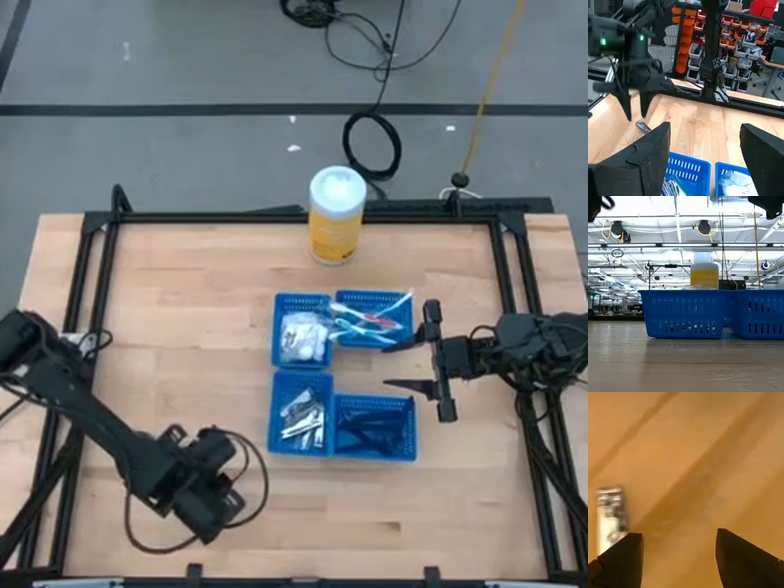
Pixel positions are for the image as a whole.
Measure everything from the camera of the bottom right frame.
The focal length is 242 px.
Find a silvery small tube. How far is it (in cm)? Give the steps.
Position in the image: (611, 516)
Edge pixels: (597, 520), (627, 520)
Size in the image = 627 - 597 = 30 px
True size: about 2.0 cm
Distance = focal length * true size / size in the image = 242 * 2.0 / 30 = 16.1 cm
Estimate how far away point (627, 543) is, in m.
0.088
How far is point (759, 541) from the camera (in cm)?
17.5
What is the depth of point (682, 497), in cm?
17.0
